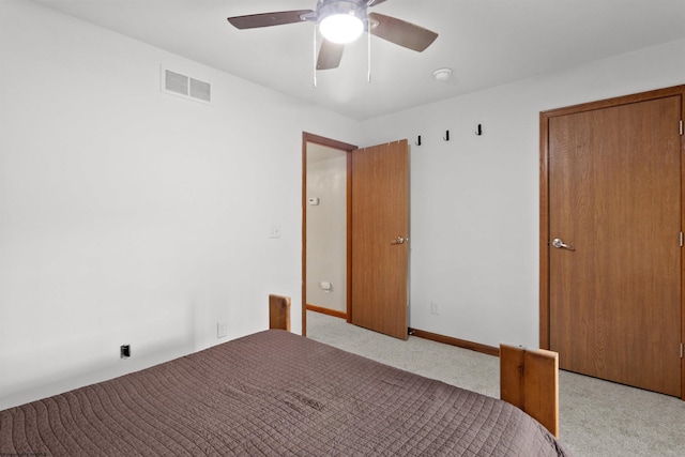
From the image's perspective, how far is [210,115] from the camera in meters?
2.76

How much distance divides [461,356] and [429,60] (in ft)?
8.30

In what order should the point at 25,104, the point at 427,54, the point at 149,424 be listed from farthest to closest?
the point at 427,54, the point at 25,104, the point at 149,424

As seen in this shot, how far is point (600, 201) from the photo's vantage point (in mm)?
2664

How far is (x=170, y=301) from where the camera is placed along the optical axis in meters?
2.52

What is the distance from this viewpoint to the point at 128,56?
2.31 meters

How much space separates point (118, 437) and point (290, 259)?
7.64ft

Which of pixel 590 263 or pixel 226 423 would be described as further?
pixel 590 263

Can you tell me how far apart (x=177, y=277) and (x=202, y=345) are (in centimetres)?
58

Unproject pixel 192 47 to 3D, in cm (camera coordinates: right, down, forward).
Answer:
(-106, -128, 246)

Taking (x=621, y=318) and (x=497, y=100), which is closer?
(x=621, y=318)

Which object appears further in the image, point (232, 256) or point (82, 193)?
point (232, 256)

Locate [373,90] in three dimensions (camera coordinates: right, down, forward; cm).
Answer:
(28, -129, 324)

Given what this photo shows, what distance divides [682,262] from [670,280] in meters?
0.14

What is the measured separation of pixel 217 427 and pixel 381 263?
287 cm

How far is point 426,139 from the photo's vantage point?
366 cm

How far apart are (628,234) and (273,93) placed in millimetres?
3108

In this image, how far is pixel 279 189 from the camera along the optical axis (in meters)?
3.27

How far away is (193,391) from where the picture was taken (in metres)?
1.37

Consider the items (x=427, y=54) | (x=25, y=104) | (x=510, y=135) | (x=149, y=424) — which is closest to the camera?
(x=149, y=424)

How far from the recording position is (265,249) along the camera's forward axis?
315 centimetres

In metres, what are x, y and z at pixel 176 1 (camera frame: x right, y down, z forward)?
(-0.93, -1.27, 1.95)

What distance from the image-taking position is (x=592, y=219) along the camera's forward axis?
270cm
